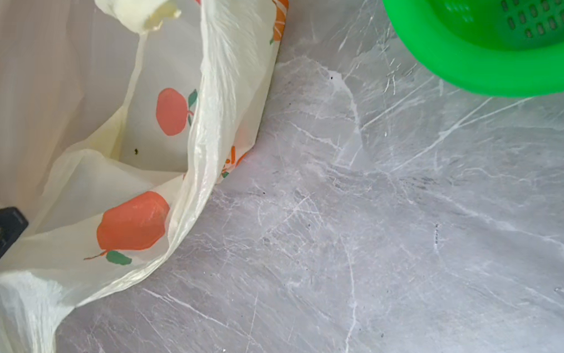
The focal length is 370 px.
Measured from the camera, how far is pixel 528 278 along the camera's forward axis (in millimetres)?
209

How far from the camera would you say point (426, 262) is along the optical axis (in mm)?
248

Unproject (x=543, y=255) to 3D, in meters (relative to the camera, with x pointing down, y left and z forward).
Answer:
(0.045, -0.160, 0.205)

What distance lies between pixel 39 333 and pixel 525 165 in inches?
13.45

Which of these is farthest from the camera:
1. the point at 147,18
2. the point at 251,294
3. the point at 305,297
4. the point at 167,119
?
the point at 167,119

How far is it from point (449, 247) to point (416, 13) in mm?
149

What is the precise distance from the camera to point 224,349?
0.364 metres

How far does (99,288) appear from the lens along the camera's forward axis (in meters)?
0.286

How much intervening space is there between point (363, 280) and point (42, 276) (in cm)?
22.3

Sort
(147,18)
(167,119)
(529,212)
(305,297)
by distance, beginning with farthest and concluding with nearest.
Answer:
1. (167,119)
2. (305,297)
3. (147,18)
4. (529,212)

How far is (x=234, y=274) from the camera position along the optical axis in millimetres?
357

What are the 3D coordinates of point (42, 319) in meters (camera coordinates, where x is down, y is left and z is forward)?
(0.092, 0.160, 0.286)

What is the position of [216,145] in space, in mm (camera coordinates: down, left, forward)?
(-18, 39, 248)

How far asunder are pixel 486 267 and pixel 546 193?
0.188ft

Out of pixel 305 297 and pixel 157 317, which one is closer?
pixel 305 297

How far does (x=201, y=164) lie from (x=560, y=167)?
0.732 feet

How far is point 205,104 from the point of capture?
0.238 meters

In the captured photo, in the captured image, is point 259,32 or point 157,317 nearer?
point 259,32

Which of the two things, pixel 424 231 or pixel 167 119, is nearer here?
pixel 424 231

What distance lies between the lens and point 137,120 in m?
0.426

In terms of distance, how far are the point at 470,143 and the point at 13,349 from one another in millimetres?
339

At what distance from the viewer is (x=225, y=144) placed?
0.833 ft

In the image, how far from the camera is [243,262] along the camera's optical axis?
1.149ft
